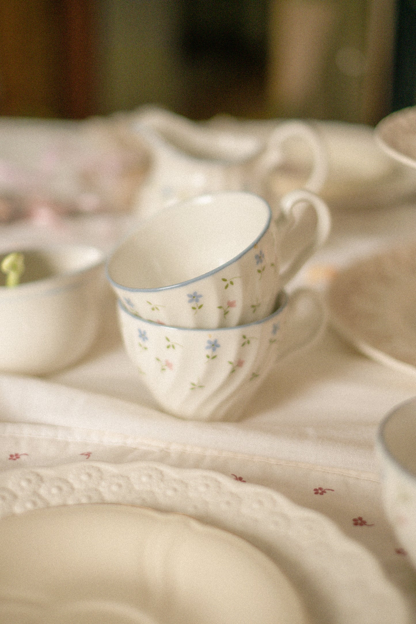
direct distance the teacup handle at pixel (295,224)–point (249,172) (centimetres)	15
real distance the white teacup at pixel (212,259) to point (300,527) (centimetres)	17
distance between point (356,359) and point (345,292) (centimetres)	6
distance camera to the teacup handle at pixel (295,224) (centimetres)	42
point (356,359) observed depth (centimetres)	47
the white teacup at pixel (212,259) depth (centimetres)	46
